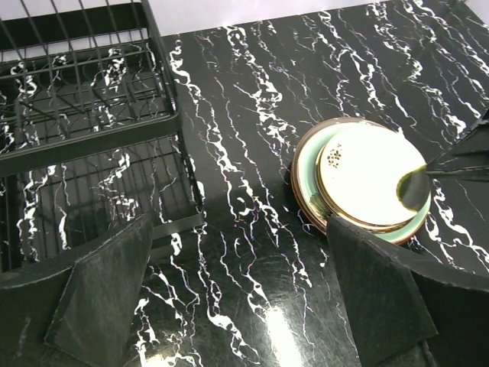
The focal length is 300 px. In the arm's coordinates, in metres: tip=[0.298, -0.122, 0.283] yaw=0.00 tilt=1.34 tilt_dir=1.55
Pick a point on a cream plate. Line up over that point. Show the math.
Cream plate: at (364, 162)
Spot straight below the gripper: (224, 295)
Error right in the image: about 0.192 m
Error up in the image: about 0.178 m
Image right, in the arm's axes = (cos(yaw), sin(yaw)) = (cos(0.00), sin(0.00)) = (1.000, 0.000)
Image up, in the arm's axes = (-sin(yaw), cos(yaw)) = (0.000, 1.000)
Move = error right * image right + error up * image up = 0.192 * (1.000, 0.000) + 0.178 * (0.000, 1.000) = (0.192, 0.178) m
New position = tip + move = (0.298, -0.122) + (0.192, 0.178) = (0.490, 0.056) m
Length of the move = sqrt(0.192^2 + 0.178^2) = 0.262 m
Lined up to begin with (within 0.02 m)? 0.262 >= 0.02, so no
